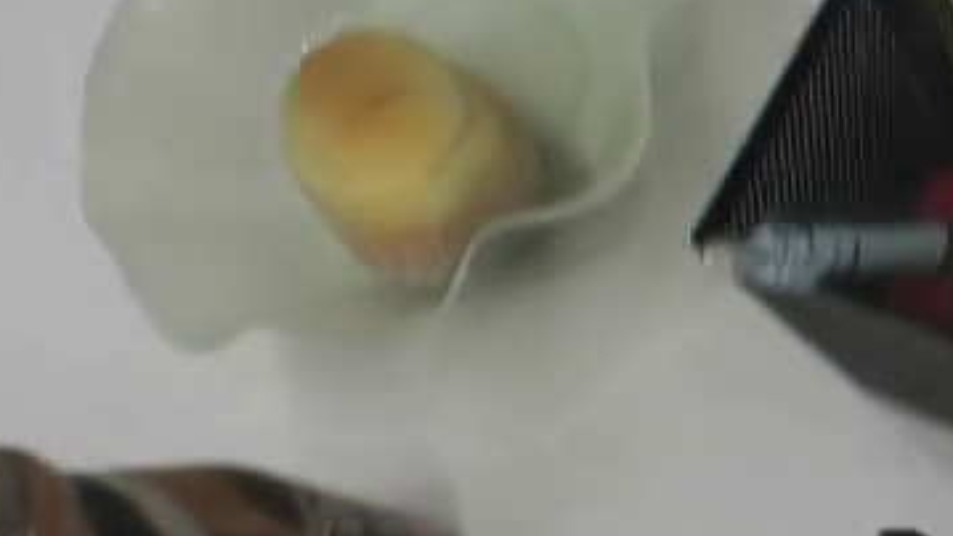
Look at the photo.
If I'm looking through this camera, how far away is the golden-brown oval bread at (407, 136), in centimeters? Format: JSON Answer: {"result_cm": 33}
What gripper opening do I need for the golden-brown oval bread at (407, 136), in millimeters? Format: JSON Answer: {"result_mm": 56}
